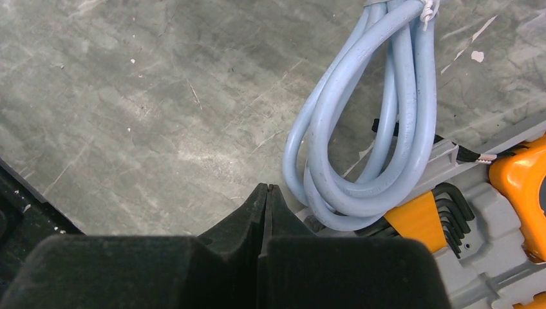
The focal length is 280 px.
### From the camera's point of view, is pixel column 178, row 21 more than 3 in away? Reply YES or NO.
YES

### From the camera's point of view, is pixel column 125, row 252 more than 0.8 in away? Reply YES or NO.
YES

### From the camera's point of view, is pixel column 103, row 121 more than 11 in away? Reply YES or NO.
NO

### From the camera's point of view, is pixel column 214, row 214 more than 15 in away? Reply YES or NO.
NO

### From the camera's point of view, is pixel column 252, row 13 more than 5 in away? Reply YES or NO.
YES

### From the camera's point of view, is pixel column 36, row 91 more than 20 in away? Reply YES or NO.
NO

